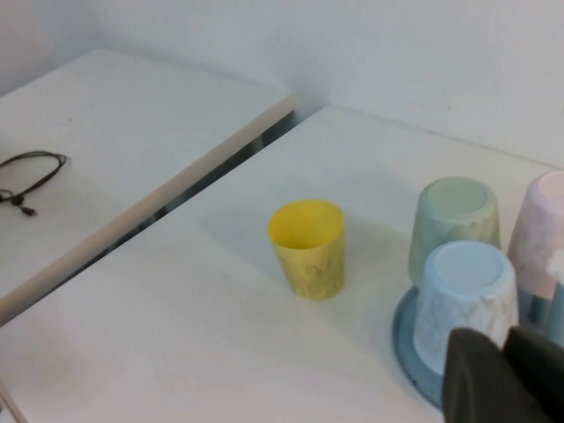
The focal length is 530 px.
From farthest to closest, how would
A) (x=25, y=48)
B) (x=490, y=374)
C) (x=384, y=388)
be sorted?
(x=25, y=48) > (x=384, y=388) > (x=490, y=374)

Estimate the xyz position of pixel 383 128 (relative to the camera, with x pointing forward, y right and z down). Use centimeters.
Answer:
(77.0, 14.9, -13.7)

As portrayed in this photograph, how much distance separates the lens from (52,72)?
1191mm

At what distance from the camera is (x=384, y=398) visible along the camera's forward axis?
457mm

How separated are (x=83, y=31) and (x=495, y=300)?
1.160 meters

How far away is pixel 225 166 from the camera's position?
0.869 metres

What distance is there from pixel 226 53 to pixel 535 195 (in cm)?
66.4

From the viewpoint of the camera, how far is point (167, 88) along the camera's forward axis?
40.04 inches

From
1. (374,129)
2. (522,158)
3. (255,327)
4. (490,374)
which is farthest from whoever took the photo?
(374,129)

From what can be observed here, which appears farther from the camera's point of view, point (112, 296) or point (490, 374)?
point (112, 296)

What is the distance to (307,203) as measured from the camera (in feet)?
1.749

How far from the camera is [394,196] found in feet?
2.150

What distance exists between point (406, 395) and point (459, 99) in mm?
387

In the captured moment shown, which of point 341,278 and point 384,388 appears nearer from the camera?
point 384,388

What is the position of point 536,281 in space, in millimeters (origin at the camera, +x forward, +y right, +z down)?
(425, 201, 46)

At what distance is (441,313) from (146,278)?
377 mm

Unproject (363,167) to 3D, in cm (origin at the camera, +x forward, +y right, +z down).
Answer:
(71.1, 11.1, -7.4)

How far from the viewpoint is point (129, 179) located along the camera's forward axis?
805 millimetres

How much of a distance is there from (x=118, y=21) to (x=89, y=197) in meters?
0.492

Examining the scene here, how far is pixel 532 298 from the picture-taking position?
438 mm

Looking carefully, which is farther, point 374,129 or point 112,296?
point 374,129

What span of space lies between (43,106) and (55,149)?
196 millimetres

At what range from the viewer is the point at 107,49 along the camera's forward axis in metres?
1.217
